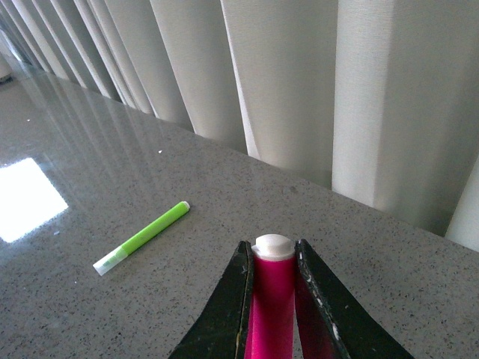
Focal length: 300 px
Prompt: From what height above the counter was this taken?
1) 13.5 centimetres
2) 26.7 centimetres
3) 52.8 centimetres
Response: 2

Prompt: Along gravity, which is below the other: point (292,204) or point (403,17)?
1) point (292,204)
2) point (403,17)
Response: 1

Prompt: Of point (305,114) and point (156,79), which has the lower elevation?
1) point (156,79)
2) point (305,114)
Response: 2

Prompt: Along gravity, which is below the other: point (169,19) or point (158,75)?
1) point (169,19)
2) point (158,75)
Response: 2

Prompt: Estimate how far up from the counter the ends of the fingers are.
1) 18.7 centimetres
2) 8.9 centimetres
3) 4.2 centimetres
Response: 1

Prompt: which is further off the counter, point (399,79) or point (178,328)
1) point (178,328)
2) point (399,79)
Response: 2

